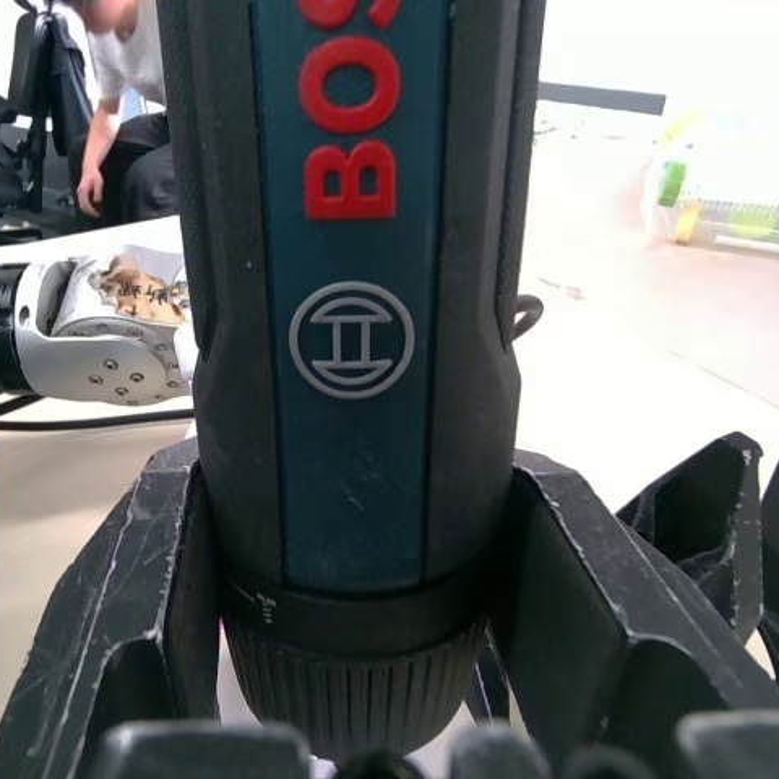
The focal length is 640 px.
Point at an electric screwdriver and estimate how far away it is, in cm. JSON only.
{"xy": [354, 133], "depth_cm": 5.6}
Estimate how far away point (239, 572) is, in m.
0.074
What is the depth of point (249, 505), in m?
0.068
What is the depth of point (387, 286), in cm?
5.9
